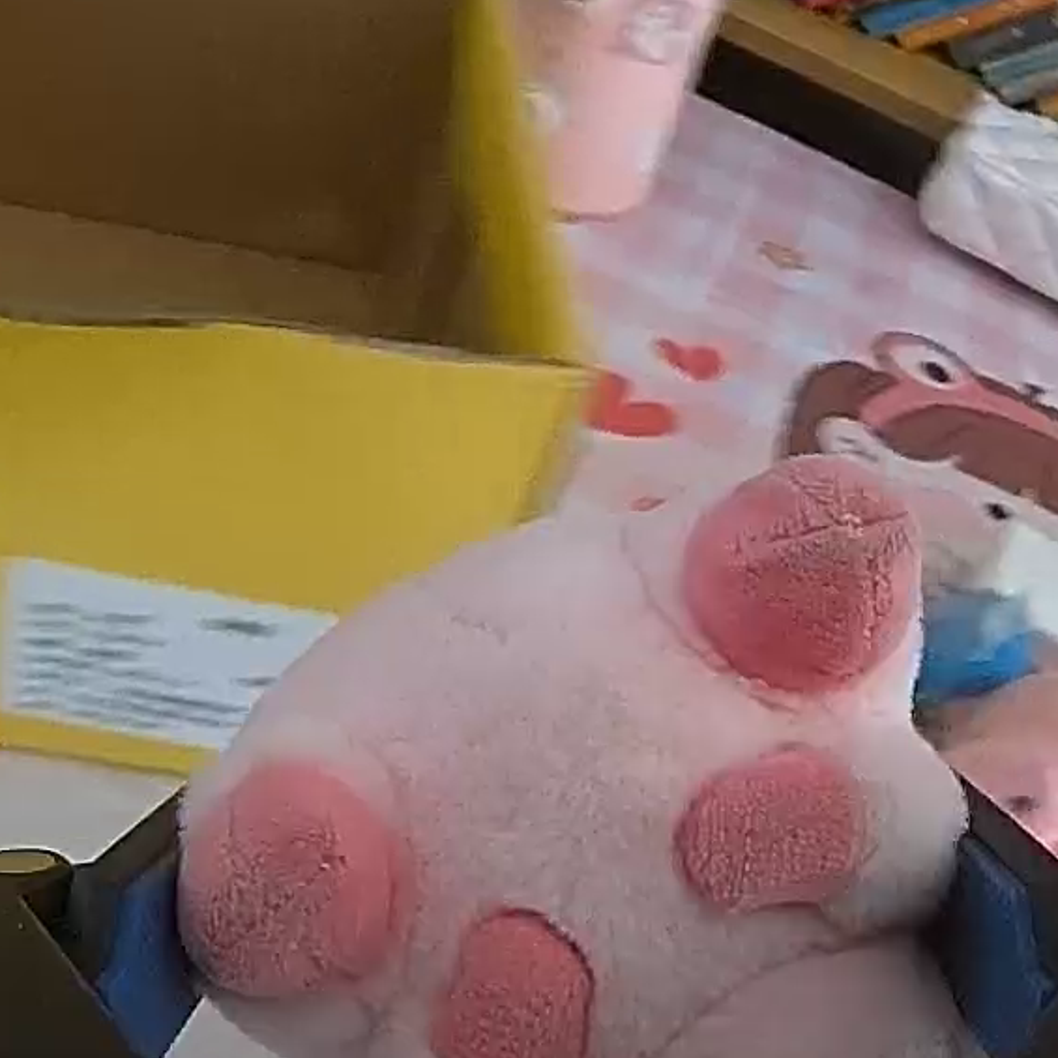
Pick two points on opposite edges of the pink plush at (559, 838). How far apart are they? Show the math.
Physical size ≈ 6.6 cm
Edges: (185, 866), (964, 808)
Size in pixels = sqrt((964 - 185)^2 + (866 - 808)^2) = 781 px
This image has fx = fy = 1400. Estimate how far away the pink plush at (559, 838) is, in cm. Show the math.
Depth = focal length * physical size / size in pixels = 1400 * 6.6 / 781 = 11.8 cm
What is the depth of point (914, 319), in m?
0.559
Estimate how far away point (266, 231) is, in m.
0.428
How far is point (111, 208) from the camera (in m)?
0.415
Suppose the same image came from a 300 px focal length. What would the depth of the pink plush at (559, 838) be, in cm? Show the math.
Depth = focal length * physical size / size in pixels = 300 * 6.6 / 781 = 2.5 cm
